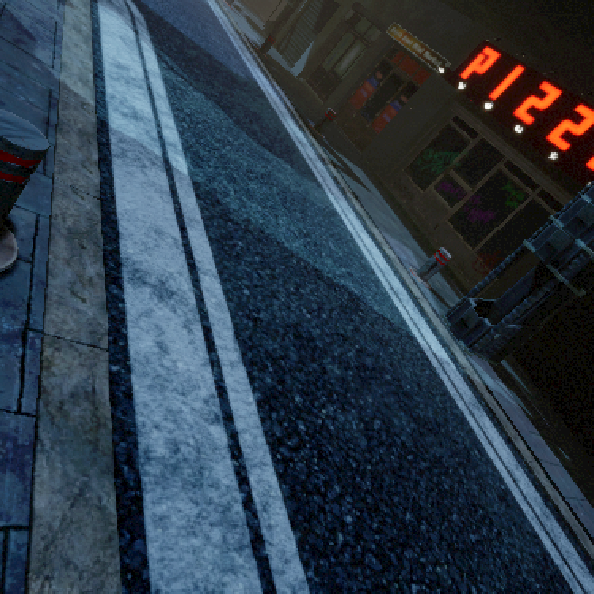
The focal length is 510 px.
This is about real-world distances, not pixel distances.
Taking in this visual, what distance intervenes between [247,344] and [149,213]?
117cm

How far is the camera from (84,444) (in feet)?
6.30

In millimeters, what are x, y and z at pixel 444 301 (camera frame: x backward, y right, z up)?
(-7602, 2262, -71)

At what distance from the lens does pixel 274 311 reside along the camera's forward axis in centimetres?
374

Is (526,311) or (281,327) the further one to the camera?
(526,311)

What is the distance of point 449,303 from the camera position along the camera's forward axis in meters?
7.75

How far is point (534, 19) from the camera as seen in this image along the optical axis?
8.74m

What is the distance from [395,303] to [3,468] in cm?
478

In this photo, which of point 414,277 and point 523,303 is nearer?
point 523,303

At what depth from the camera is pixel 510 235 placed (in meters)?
9.27

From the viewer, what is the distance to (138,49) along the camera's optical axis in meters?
6.24

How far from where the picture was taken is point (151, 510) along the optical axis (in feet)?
6.44

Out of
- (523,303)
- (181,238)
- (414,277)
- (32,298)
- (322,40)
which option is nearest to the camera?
(32,298)

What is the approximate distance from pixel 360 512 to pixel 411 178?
33.0 feet

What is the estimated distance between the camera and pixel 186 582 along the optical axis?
1834 millimetres

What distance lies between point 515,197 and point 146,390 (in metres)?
8.92

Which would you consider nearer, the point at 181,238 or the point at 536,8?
the point at 181,238

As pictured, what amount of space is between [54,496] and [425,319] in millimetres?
5370

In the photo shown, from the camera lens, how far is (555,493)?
4.94 metres

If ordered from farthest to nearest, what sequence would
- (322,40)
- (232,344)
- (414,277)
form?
(322,40), (414,277), (232,344)

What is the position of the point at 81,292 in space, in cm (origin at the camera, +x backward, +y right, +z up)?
(-249, -102, 2)

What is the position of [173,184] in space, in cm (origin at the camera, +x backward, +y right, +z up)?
(-413, -98, 90)

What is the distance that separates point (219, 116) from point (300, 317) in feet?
12.4
